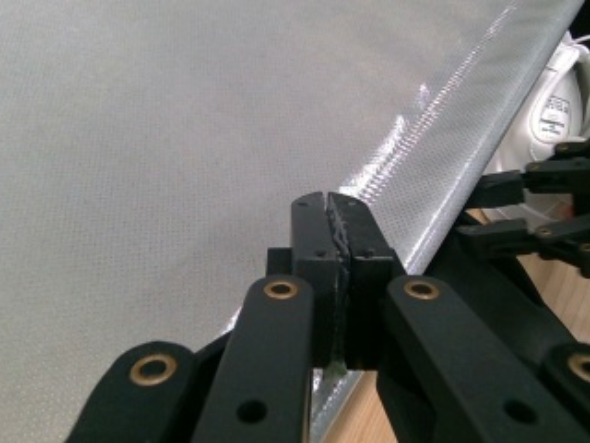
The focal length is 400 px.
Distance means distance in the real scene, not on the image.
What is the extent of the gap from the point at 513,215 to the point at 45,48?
333 millimetres

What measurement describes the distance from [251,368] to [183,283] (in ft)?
0.215

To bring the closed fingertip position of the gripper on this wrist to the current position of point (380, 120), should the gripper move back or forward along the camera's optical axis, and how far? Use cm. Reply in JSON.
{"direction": "forward", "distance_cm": 3.8}

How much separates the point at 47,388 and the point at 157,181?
0.066 m

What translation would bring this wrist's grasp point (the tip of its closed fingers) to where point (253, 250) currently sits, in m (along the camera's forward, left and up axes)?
(0.002, 0.019, -0.006)

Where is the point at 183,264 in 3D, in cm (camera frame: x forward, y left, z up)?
(12.1, 3.4, -1.3)

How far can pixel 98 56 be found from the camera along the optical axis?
14.2 centimetres

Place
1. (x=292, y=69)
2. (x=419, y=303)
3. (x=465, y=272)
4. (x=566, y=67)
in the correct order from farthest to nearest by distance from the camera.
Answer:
(x=566, y=67) → (x=465, y=272) → (x=292, y=69) → (x=419, y=303)

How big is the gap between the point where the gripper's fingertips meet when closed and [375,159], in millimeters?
41

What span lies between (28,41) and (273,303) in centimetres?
14.0

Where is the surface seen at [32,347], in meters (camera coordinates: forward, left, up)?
(0.107, 0.072, -0.035)

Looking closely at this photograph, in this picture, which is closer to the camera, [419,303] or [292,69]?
[419,303]

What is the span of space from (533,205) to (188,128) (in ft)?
0.938

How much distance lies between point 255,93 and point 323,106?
0.026m

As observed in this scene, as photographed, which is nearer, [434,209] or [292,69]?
[434,209]

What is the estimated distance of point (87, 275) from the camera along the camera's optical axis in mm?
117

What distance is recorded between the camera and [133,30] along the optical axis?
148 mm

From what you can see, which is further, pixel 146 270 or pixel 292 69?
pixel 292 69

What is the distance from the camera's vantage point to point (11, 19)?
142mm

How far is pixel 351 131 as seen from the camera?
0.482ft

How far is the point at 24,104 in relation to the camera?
13.2 centimetres

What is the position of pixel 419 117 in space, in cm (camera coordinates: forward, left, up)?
(15.1, -4.7, 3.9)

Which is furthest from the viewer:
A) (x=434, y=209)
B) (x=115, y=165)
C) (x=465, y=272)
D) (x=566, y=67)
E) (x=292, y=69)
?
(x=566, y=67)

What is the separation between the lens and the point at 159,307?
0.342ft

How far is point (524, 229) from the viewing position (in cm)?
22.8

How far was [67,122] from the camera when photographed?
0.436 feet

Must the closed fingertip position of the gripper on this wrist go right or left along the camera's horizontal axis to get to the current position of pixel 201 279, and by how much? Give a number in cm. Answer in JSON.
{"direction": "left", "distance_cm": 3.3}
